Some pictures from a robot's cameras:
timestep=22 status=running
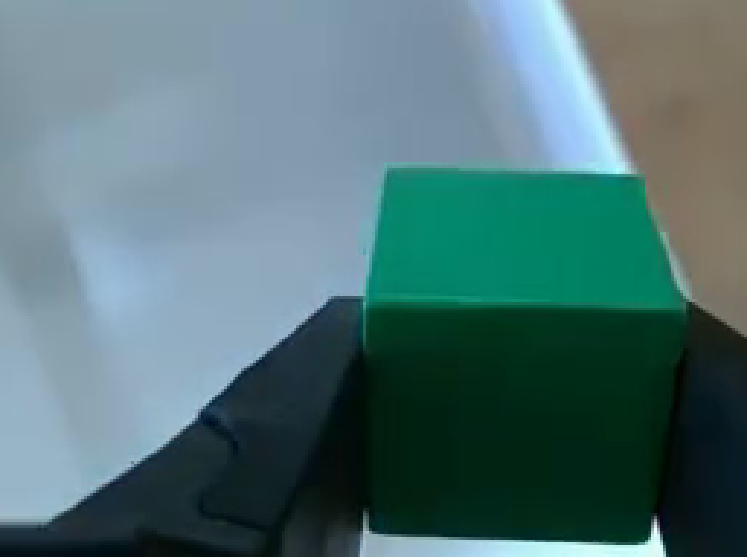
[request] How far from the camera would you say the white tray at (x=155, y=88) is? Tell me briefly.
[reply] Approximately 23.4 cm.
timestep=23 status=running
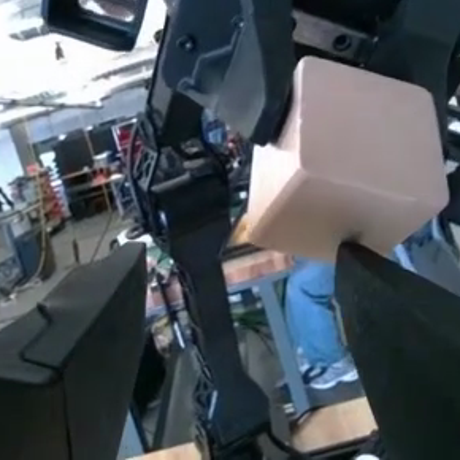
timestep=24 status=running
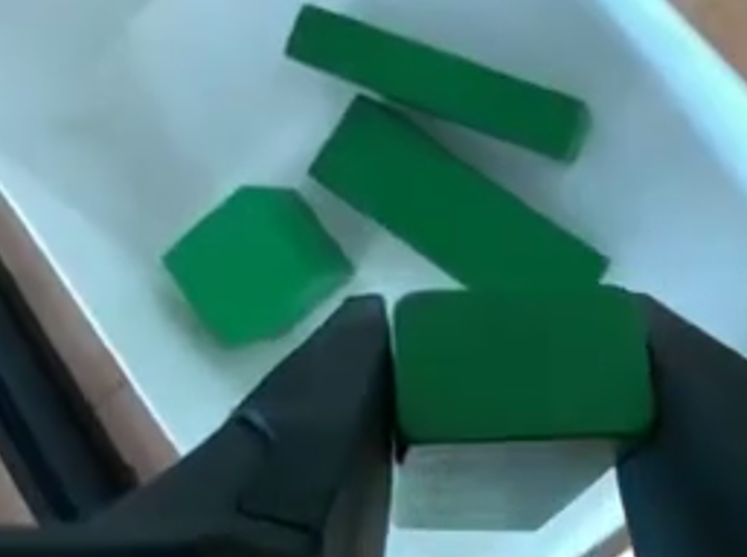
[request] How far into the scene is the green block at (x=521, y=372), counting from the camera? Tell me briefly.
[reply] Around 8.8 cm.
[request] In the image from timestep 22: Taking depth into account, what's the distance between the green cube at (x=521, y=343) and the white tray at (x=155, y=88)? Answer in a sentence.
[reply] I'd say 16.9 cm.
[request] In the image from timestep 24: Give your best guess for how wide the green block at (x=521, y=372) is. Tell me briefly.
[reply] Somewhere near 1.4 cm.
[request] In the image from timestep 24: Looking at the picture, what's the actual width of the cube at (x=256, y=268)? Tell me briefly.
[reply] Close to 3.8 cm.
